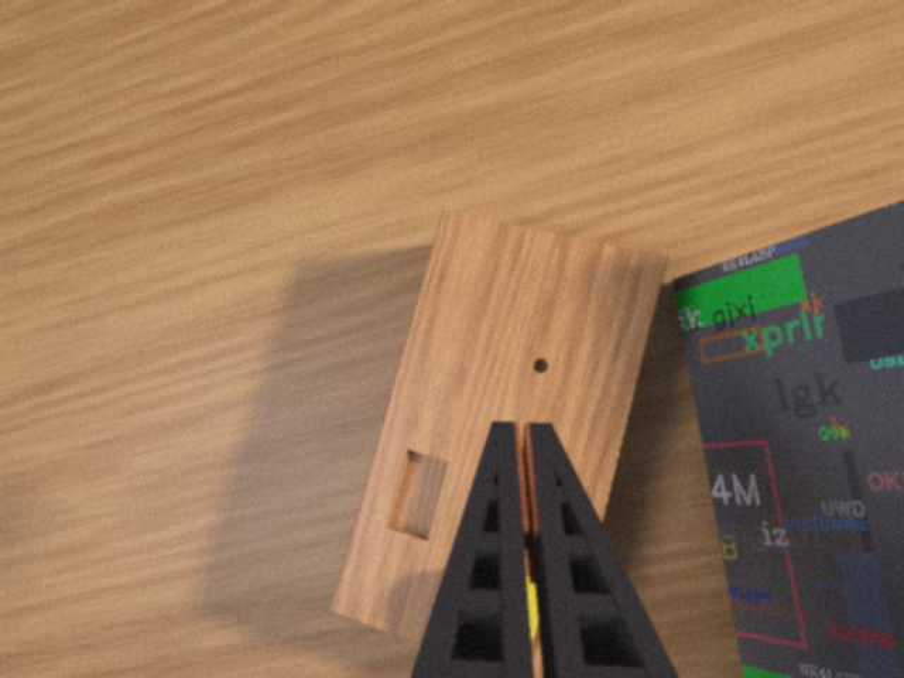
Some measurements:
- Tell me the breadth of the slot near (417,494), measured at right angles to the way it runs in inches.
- 0.5 inches
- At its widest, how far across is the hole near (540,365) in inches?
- 0.2 inches
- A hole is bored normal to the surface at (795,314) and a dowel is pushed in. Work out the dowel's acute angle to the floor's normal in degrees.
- 48 deg
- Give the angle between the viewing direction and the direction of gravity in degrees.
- 13 deg
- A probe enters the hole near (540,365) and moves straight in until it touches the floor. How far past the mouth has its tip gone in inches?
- 0.3 inches
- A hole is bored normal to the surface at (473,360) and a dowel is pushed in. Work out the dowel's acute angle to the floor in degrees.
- 90 deg
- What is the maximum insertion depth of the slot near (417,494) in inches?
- 0.2 inches
